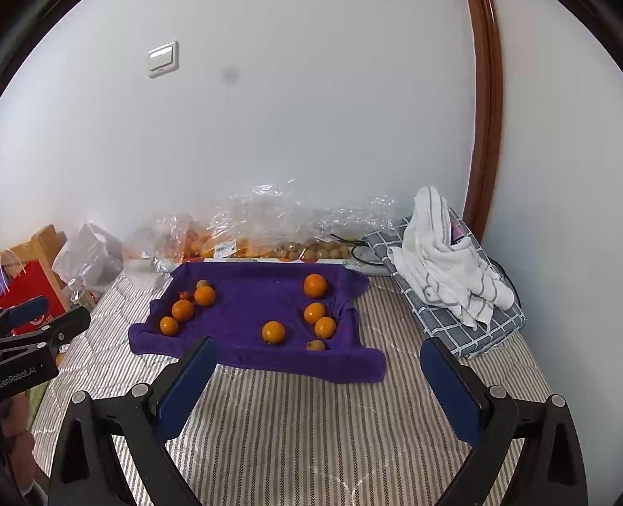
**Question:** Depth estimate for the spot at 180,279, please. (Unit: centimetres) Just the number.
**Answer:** 45.1

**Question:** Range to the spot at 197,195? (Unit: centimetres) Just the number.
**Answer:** 58.2

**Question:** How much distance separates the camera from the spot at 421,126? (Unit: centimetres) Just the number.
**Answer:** 50.2

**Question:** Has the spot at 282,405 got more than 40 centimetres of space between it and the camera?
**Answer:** Nope

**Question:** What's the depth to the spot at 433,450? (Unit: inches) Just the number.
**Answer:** 7.7

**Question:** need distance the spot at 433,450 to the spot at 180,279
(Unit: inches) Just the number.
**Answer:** 20.0

